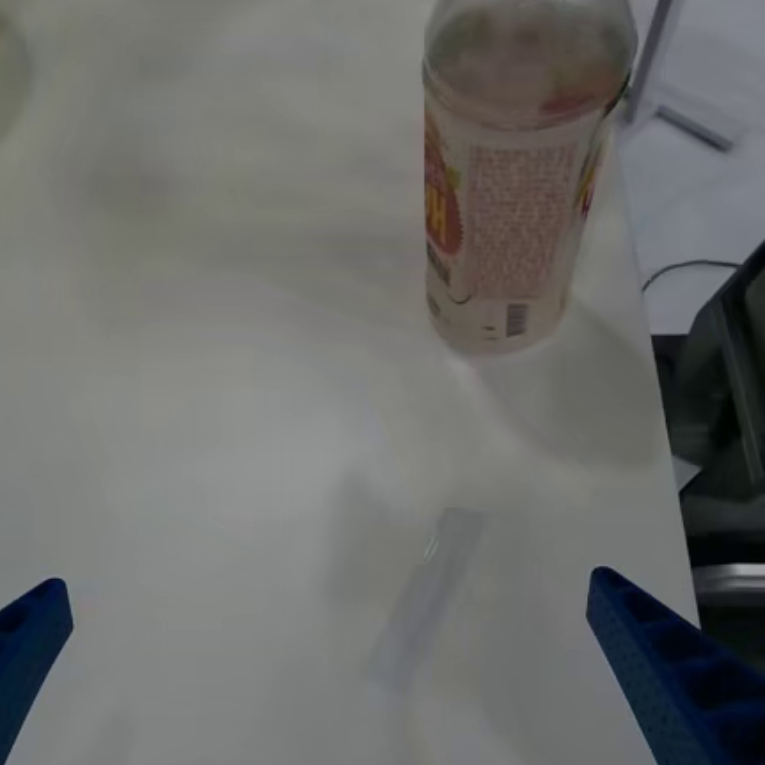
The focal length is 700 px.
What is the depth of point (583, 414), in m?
0.320
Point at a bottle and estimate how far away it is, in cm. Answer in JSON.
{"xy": [524, 68], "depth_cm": 20.2}
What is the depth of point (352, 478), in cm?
32.2
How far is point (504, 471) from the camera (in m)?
0.314
